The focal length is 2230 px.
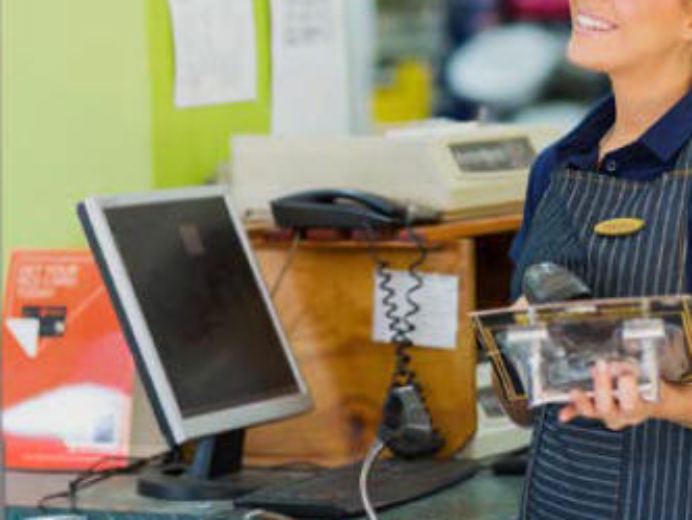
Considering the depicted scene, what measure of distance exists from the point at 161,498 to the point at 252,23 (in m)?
0.91

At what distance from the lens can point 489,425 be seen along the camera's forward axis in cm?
344

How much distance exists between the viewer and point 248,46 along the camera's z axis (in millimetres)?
3757

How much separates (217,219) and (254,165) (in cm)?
24

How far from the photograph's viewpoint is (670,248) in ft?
8.67

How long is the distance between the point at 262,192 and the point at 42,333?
1.39ft

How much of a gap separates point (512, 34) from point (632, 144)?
6314 millimetres

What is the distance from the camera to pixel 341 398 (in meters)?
3.48

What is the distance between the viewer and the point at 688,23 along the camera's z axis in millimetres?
2704

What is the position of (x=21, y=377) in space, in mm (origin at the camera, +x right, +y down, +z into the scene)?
(-505, 183, 3486)

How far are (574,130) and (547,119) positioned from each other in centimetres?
602

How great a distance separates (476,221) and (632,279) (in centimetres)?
85

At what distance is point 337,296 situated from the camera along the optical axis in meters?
3.51

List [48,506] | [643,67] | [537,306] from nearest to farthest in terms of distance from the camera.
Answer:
[537,306], [643,67], [48,506]

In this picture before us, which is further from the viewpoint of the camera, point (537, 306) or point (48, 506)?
point (48, 506)

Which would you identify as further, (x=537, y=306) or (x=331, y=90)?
(x=331, y=90)

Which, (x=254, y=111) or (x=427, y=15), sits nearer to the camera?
(x=254, y=111)

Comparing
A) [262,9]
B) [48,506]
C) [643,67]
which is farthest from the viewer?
[262,9]

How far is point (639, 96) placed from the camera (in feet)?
8.93

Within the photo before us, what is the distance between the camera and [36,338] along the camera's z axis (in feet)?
11.4

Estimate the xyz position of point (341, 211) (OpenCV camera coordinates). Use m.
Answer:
(-0.01, -0.08, 3.44)

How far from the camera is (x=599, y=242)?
2696 millimetres

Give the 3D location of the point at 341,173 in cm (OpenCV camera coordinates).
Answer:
(-1, -14, 356)
